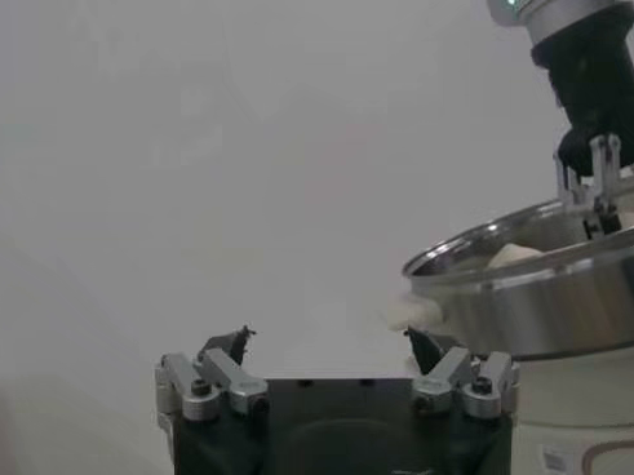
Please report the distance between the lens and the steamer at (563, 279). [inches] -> 11.4
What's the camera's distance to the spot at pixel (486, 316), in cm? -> 32.7
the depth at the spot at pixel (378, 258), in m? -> 0.714
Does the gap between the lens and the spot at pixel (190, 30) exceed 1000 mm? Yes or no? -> no
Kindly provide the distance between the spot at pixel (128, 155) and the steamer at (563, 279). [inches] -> 23.9
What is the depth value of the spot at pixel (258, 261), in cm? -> 68.5
